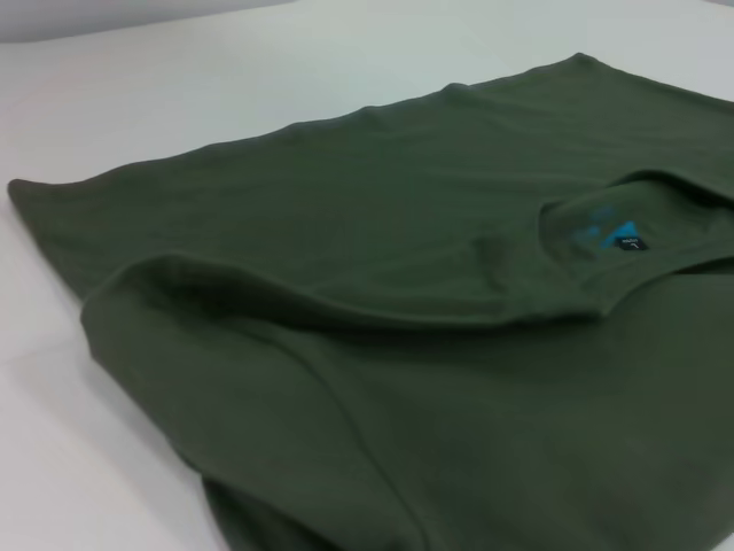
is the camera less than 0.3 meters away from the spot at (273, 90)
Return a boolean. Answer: false
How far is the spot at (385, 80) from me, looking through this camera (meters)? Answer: 0.638 meters
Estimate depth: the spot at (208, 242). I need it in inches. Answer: 15.7 inches
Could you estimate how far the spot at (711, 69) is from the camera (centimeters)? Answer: 64.6 centimeters
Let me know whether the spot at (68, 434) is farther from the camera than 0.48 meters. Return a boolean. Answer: false
